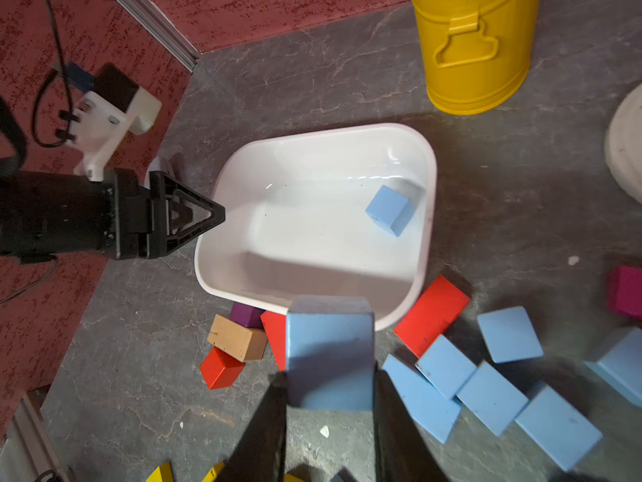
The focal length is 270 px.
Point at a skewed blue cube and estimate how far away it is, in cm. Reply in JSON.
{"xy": [391, 209], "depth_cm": 24.8}
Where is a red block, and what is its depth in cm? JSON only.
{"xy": [441, 302], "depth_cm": 21.9}
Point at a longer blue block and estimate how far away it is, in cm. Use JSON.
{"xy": [433, 410], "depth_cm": 20.0}
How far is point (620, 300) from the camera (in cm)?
17.3
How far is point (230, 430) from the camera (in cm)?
28.8
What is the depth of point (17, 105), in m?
0.44
